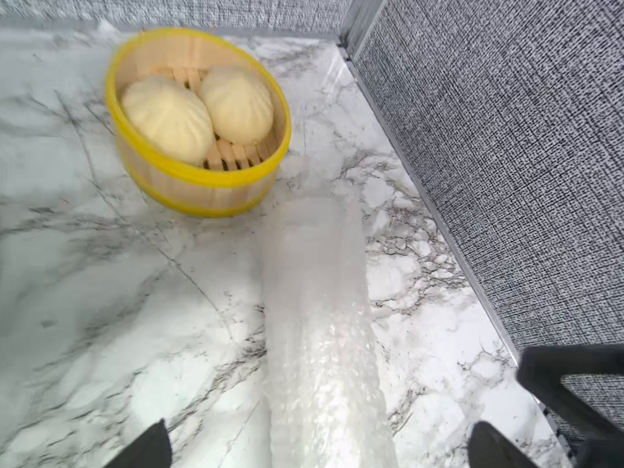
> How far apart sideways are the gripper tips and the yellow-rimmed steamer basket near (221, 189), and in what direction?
77 millimeters to the left
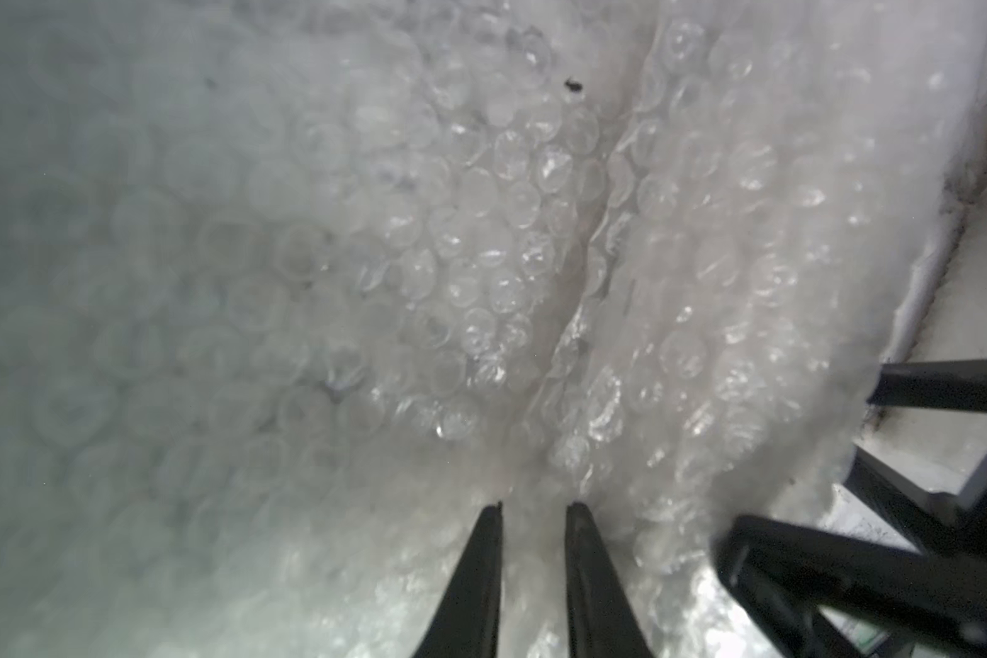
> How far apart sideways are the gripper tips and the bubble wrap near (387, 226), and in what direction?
28 millimeters to the left
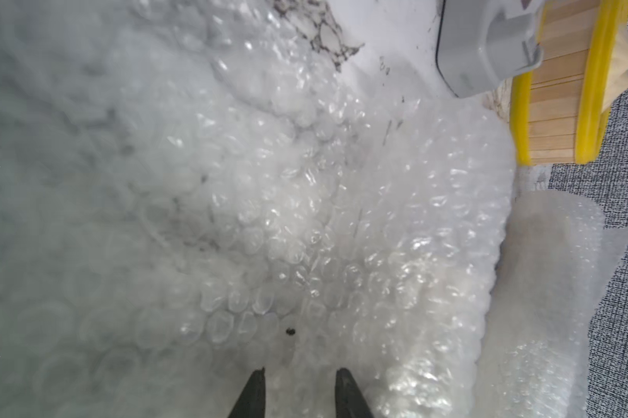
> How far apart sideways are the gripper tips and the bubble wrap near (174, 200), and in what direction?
35 millimeters to the left
